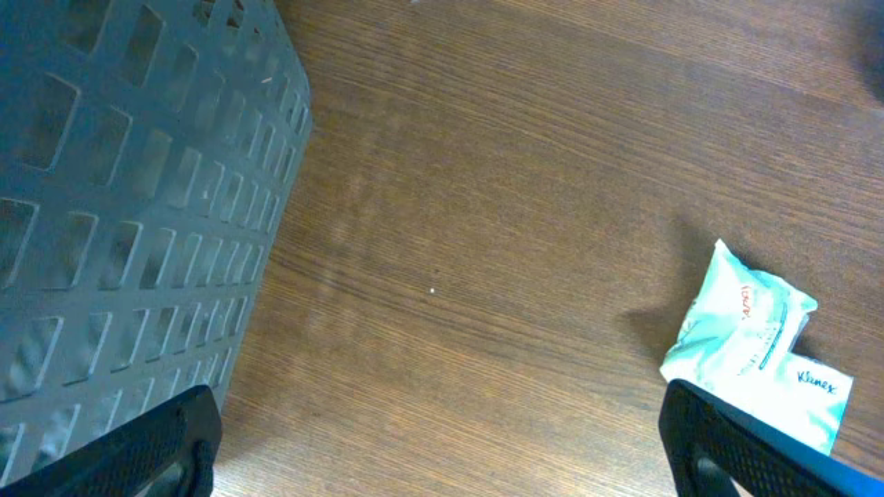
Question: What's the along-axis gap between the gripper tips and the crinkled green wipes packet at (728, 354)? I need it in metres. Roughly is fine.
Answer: 0.17m.

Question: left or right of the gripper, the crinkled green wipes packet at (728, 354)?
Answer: Right.

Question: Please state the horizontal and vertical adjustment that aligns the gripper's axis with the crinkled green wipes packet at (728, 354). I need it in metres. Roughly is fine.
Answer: Right 0.19m / down 0.12m.

